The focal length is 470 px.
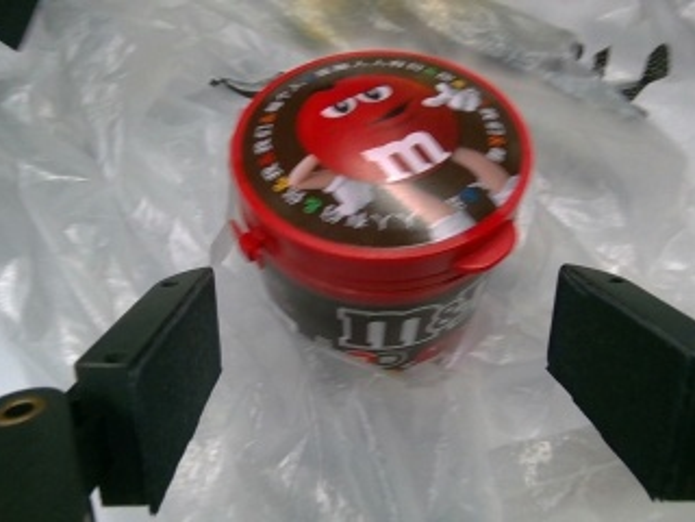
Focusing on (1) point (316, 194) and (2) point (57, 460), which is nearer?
(2) point (57, 460)

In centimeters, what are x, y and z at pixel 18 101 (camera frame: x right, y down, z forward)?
(-15.7, -7.6, 22.2)

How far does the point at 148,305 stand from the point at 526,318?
0.416 ft

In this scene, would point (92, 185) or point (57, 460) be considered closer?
point (57, 460)

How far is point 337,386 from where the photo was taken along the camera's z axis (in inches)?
5.80

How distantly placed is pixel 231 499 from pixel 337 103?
0.107 metres

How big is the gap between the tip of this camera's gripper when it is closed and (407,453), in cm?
5.6

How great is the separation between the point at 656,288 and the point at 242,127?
0.504 ft

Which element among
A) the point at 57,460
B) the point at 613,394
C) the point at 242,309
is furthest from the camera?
the point at 242,309

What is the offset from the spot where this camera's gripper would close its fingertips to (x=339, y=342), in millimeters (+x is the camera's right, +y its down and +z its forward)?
(-9, 13, 3)

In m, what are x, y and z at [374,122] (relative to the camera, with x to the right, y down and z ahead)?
(0.006, -0.029, 0.099)

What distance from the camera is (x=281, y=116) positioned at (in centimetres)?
10.2

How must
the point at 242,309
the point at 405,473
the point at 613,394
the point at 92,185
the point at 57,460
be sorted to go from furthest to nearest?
the point at 92,185 > the point at 242,309 > the point at 405,473 > the point at 613,394 > the point at 57,460

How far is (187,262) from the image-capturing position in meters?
0.175

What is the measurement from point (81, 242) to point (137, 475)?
0.454ft

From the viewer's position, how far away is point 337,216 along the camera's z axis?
0.088m

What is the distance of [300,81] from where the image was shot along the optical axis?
0.109 meters

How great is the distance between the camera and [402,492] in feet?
0.430

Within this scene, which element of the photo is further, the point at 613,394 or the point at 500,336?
the point at 500,336

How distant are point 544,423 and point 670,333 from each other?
87 mm

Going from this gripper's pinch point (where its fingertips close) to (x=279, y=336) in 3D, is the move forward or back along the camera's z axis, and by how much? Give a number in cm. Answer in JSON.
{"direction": "forward", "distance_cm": 4.4}

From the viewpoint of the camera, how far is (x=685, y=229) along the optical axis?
7.13 inches

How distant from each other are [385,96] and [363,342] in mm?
57

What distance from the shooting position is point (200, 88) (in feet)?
0.751

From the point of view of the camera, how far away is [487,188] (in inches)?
3.59

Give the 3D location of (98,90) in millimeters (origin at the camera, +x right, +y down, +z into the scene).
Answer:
(-119, -82, 223)

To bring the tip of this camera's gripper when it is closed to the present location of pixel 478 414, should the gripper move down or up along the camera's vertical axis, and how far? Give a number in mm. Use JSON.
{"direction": "down", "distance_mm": 40}
